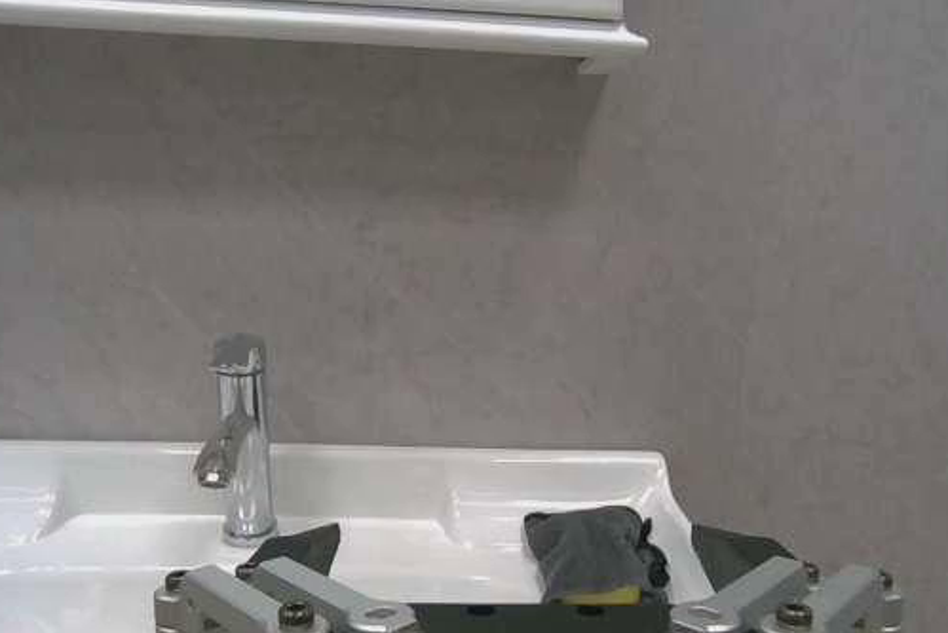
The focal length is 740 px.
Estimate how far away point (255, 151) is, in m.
0.676
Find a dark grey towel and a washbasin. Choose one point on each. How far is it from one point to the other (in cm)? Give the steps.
Dark grey towel: at (593, 552), depth: about 61.8 cm
Washbasin: at (31, 552), depth: about 65.8 cm
Offset in the image plane: about 49.6 cm
Depth offset = 65.8 - 61.8 = 4.0 cm
Total distance = sqrt(offset in the image plane^2 + depth offset^2) = sqrt(49.6^2 + 4.0^2) = 49.8 cm
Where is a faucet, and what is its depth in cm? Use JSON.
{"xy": [234, 459], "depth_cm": 59.0}
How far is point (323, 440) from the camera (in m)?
0.749
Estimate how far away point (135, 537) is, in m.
0.688
